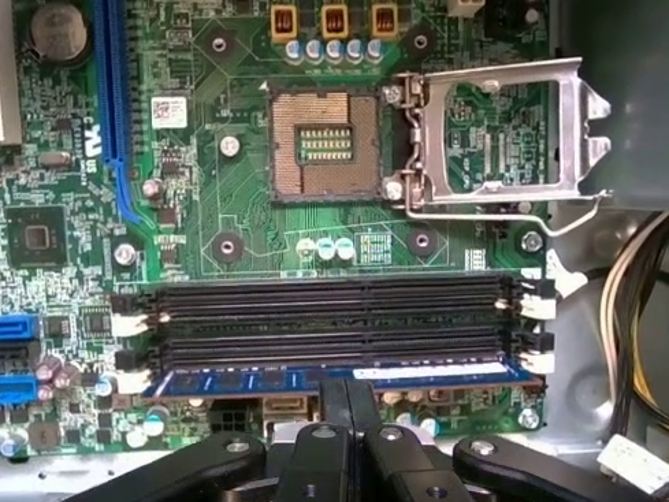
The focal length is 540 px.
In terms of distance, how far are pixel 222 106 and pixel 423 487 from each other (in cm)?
15.4

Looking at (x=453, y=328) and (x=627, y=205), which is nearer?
(x=627, y=205)

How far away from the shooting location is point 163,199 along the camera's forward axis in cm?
20.2

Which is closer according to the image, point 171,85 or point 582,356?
point 171,85

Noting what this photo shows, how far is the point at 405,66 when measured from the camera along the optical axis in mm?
204

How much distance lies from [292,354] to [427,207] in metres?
0.08

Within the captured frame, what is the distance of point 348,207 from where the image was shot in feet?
0.68

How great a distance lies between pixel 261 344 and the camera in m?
0.20

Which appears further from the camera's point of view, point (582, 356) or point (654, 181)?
point (582, 356)

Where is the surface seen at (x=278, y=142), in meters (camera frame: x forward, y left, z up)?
(0.202, 0.021, 0.041)

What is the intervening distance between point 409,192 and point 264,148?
0.06 metres

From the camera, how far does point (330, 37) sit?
0.20 meters

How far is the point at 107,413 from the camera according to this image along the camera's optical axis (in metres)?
0.21

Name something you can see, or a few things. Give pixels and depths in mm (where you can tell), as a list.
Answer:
- motherboard (210,205): 204 mm
- ram (333,376)

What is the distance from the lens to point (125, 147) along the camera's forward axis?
0.633 feet

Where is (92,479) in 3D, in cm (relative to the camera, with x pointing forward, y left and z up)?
(21.9, 10.1, -9.5)

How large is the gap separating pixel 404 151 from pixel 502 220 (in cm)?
4.5

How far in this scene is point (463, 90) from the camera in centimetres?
20.7
